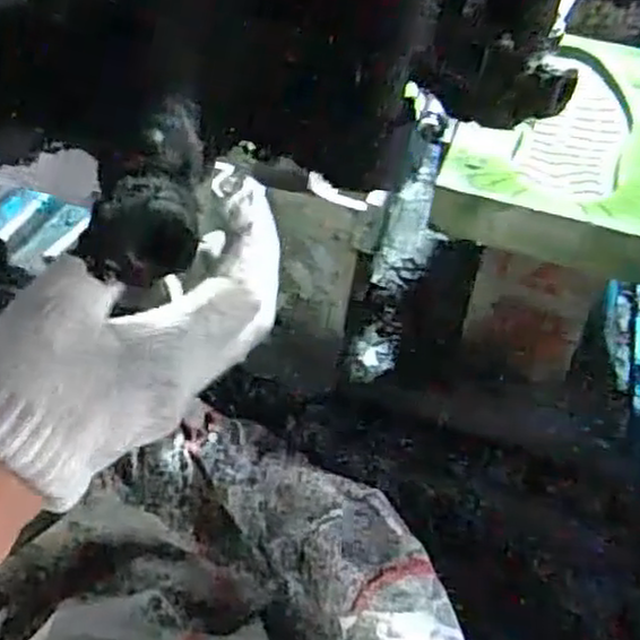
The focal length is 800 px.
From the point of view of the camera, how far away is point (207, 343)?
12.83 inches

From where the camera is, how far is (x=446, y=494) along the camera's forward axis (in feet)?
2.456

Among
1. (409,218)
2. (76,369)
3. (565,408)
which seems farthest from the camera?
(409,218)

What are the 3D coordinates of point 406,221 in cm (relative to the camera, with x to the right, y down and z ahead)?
(9.4, -10.8, 87.6)

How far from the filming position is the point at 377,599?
0.583 metres

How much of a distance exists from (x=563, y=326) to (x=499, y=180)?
0.556 feet

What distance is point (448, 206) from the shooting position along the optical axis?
0.546 m

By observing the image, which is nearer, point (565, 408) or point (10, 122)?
point (10, 122)

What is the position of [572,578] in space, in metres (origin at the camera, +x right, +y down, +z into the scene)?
(0.229, 0.234, 0.755)

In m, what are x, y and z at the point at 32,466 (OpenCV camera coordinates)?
(-0.106, 0.054, 0.296)

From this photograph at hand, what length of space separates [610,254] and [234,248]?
306 millimetres

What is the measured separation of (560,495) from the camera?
0.716 metres

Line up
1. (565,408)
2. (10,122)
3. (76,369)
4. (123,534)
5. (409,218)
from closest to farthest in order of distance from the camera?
(10,122) → (76,369) → (565,408) → (123,534) → (409,218)

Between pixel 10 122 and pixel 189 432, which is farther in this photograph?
pixel 189 432

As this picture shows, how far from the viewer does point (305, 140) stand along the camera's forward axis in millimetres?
219

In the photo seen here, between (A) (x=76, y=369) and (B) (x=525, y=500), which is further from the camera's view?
(B) (x=525, y=500)

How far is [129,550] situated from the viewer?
31.85 inches

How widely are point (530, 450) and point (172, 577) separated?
37.7 cm

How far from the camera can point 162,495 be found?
66.4 centimetres

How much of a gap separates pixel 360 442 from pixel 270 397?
0.091m

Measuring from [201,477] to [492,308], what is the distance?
0.285 metres

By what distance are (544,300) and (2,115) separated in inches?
21.43

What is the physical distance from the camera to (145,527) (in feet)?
2.561
